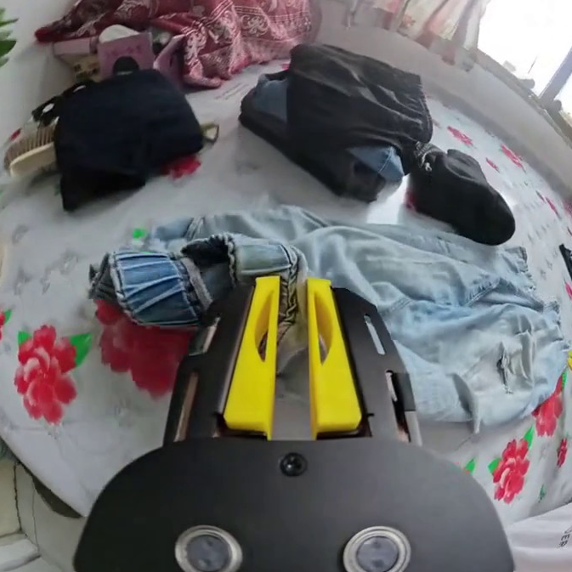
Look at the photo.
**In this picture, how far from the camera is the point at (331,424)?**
About 6.2 cm from the camera.

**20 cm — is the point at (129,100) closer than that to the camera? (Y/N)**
N.

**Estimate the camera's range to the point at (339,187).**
Depth: 38.3 cm.

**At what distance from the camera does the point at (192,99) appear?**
I'd say 47.9 cm.

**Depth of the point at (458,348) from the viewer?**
Roughly 27.5 cm from the viewpoint.

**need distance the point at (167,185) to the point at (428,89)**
They're about 144.3 cm apart.

